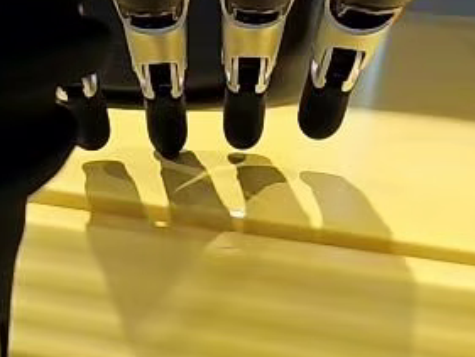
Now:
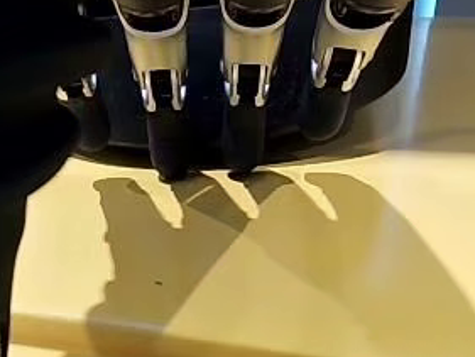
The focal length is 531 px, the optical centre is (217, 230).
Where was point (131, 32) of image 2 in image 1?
on the gripper
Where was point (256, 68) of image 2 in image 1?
on the gripper
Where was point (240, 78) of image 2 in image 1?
on the gripper
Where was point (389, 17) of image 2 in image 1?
on the gripper
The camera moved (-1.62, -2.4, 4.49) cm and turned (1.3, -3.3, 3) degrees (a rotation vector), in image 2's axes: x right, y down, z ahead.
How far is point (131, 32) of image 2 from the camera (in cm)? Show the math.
In image 1: it moves with the camera, so can't triangulate
Depth ≈ 13.5 cm
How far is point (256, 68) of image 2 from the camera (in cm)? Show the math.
In image 1: it moves with the camera, so can't triangulate
Depth ≈ 14.3 cm
